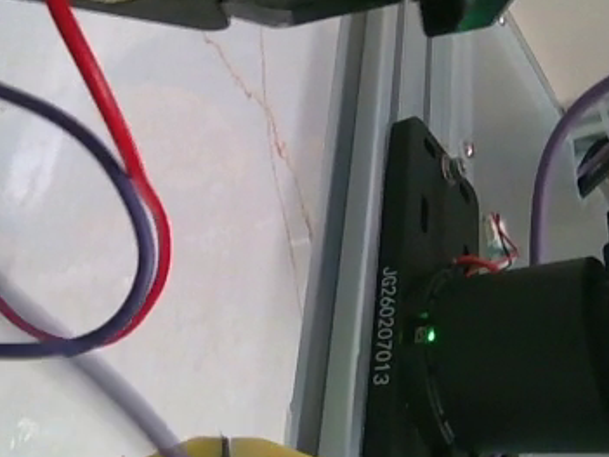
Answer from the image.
Is the surface at (x=134, y=428) farther from the camera than the metal rail at pixel (x=354, y=238), or is it the other way around? Answer: metal rail at pixel (x=354, y=238)
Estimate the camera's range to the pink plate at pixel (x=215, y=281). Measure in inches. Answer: no pink plate in this image
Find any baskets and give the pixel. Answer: not in view
